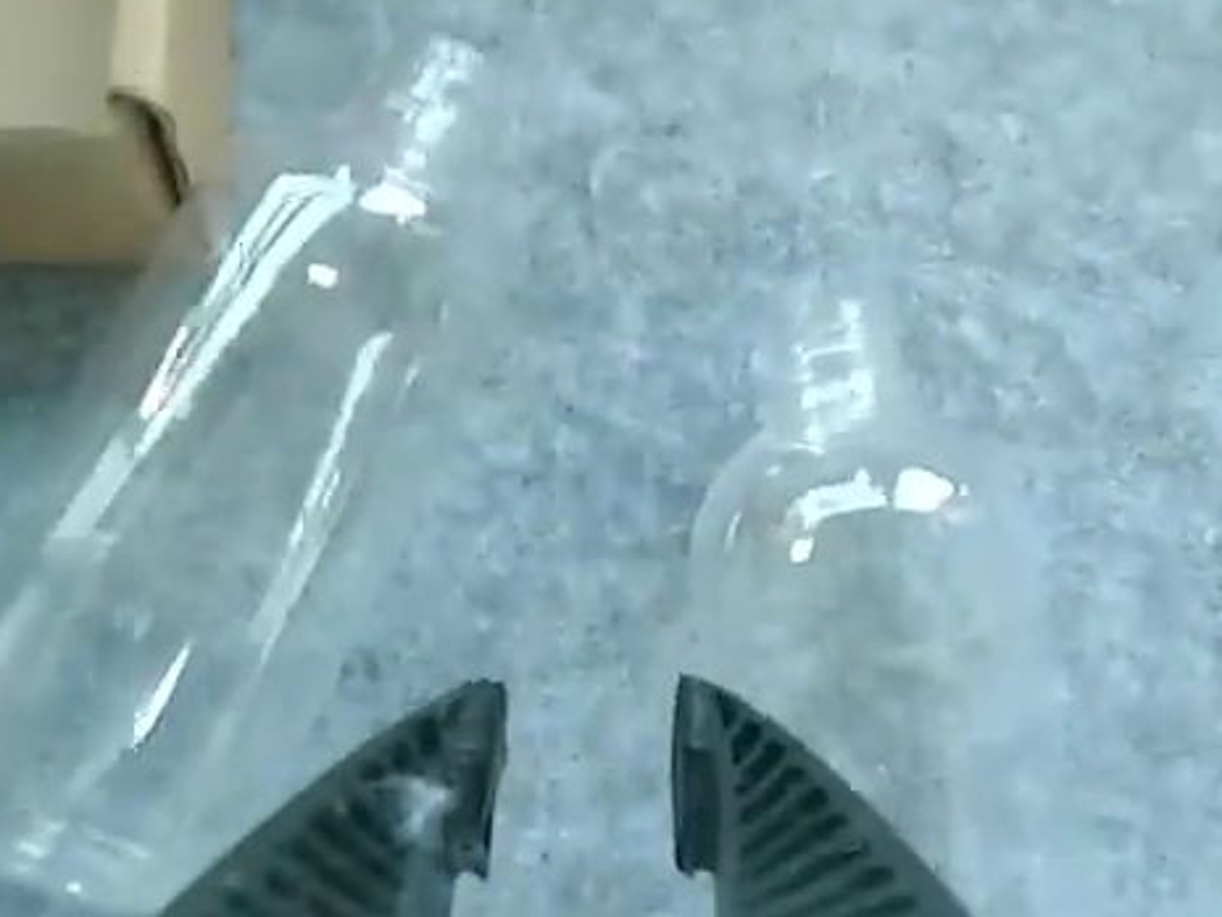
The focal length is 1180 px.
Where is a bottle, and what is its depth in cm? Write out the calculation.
Pixel: (61, 757)
Opposite edges: (0, 873), (458, 121)
Size in pixels = √((458 - 0)² + (873 - 121)²) = 880 px
Actual size ≈ 12.0 cm
Distance = focal length · actual size / size in pixels = 1180 · 12.0 / 880 = 16.1 cm
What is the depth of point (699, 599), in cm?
16.5
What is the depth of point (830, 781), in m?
0.107
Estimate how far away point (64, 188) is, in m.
0.144
